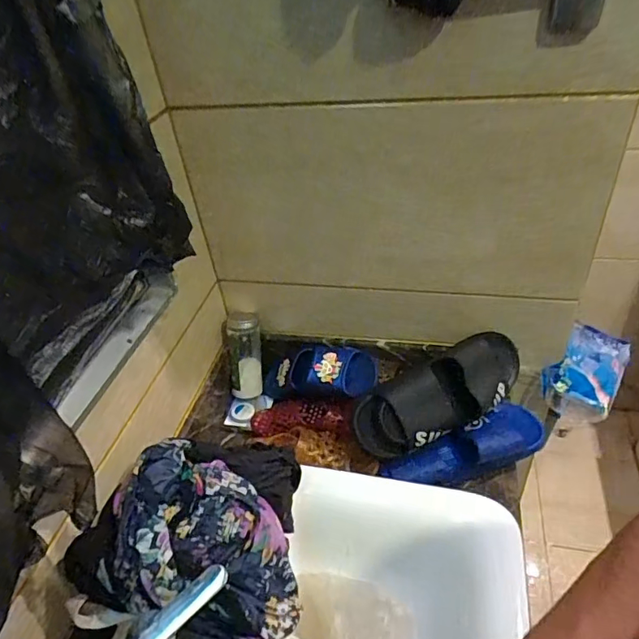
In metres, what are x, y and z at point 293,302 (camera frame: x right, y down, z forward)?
(-0.047, -0.031, 0.890)

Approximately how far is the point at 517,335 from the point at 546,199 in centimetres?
23.5

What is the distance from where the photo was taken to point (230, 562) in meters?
0.51

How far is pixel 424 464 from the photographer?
74.9 cm

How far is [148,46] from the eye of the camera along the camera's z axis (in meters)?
0.68

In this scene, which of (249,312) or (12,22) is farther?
(249,312)

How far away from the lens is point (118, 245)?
0.54 meters

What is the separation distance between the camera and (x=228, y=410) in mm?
916

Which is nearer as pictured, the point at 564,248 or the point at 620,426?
the point at 564,248

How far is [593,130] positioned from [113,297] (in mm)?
641

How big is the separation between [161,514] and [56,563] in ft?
0.47

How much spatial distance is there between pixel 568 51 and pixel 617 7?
2.46 inches

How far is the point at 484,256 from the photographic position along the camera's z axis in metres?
0.77

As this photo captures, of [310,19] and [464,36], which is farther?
[464,36]

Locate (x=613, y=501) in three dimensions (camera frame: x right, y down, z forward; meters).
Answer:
(0.874, 0.540, 1.488)

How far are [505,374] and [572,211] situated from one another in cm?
26.3

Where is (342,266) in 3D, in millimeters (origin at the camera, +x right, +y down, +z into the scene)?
(38, -89, 827)

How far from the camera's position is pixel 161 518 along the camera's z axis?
508 mm

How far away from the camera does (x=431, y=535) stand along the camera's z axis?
2.123 ft

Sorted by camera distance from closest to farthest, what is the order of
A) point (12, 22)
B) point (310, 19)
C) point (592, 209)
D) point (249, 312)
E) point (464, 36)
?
point (12, 22)
point (310, 19)
point (464, 36)
point (592, 209)
point (249, 312)

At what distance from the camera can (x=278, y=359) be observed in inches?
36.74

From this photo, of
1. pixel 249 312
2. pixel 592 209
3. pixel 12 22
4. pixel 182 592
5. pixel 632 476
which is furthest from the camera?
pixel 632 476

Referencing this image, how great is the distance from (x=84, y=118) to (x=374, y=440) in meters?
0.56
